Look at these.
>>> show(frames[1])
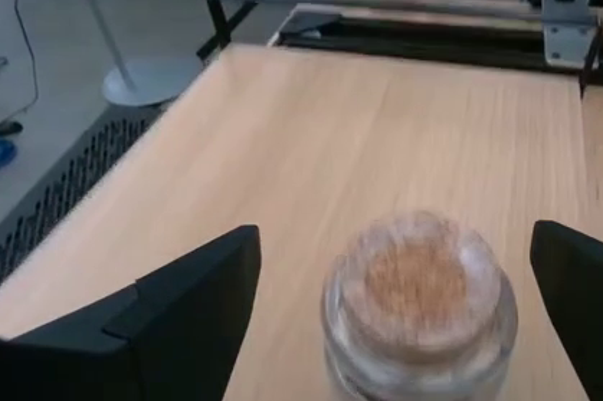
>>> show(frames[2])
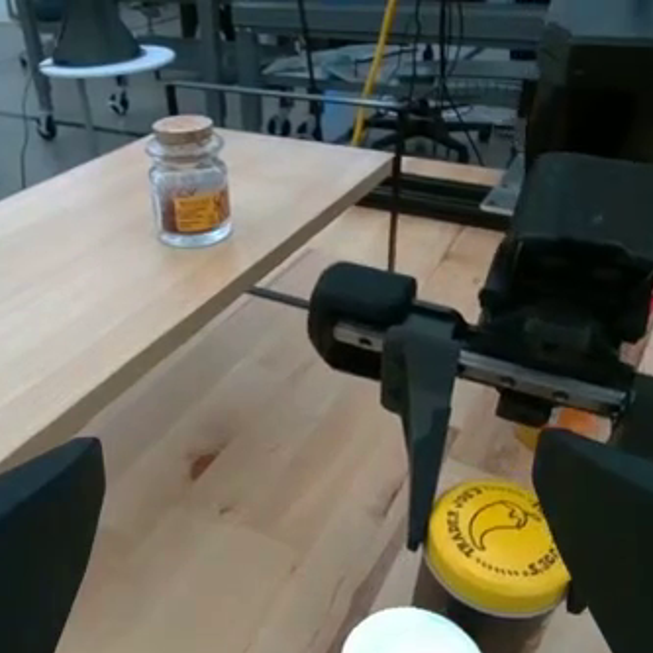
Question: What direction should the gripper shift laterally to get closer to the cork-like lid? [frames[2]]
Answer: Left.

